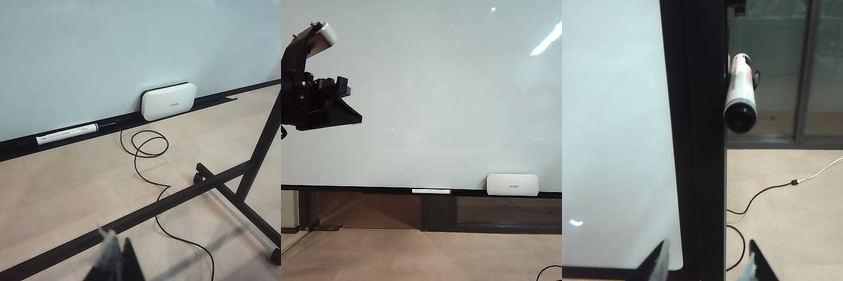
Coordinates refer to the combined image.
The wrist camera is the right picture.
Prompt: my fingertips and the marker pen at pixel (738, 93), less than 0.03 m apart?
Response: no

